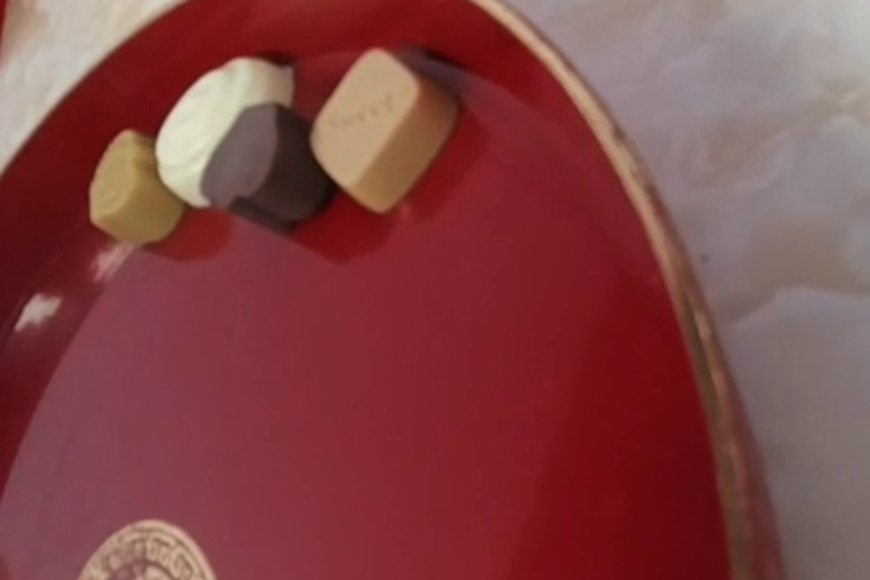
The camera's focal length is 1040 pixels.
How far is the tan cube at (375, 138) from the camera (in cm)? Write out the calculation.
True size ≈ 2.5 cm
Edges: (342, 186), (420, 73)
Apparent size = √((420 - 342)² + (186 - 73)²) = 137 px
Distance = focal length · true size / apparent size = 1040 · 2.5 / 137 = 19.0 cm
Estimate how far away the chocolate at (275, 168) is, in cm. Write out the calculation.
True size ≈ 2.2 cm
Edges: (243, 216), (306, 123)
Apparent size = √((306 - 243)² + (216 - 123)²) = 112 px
Distance = focal length · true size / apparent size = 1040 · 2.2 / 112 = 20.4 cm
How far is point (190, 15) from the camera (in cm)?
22.1
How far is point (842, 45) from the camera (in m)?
0.155
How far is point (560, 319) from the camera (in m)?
0.157
